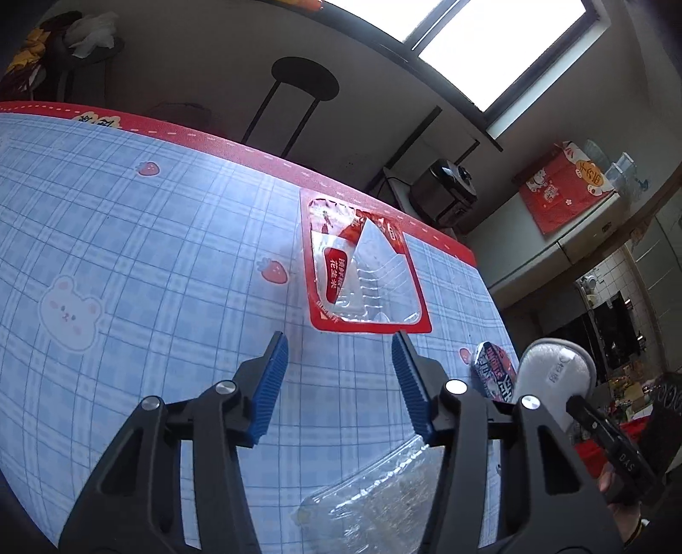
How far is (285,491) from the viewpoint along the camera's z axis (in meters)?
0.135

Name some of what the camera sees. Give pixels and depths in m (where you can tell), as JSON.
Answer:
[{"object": "red snack tray", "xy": [367, 272], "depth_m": 0.232}, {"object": "clear plastic bag", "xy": [374, 506]}]

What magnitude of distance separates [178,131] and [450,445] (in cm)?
39.3

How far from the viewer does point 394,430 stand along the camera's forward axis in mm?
208

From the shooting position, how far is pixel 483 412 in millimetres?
67

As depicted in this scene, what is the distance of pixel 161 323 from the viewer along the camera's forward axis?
0.510 feet

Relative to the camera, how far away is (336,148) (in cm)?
115.8

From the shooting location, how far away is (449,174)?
0.989 m

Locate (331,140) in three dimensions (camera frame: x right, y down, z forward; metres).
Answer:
(-0.046, -0.617, 1.110)

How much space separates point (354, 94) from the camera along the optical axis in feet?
3.008

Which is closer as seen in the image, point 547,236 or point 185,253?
point 185,253

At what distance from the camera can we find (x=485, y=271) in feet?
4.939

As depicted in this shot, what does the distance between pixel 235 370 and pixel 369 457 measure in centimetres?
13.2

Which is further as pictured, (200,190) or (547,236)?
(547,236)

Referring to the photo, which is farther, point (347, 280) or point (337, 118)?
point (337, 118)

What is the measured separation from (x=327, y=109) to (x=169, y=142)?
92.0cm

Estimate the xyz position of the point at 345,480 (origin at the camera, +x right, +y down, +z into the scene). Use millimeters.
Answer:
(4, 164, 161)

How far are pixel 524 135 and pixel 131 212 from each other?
1756 millimetres
